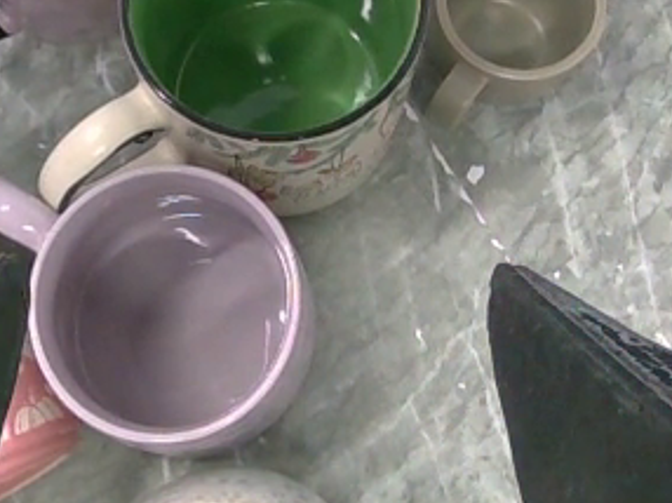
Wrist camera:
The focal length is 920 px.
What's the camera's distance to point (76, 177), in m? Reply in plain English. The camera sees point (76, 177) at a depth of 0.302 meters.
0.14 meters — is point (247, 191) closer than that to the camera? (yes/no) No
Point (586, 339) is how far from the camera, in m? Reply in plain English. The depth of point (586, 339) is 0.114 meters.
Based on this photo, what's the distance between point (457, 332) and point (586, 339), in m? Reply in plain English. distance from point (457, 332) to point (586, 339) is roughly 0.275 meters
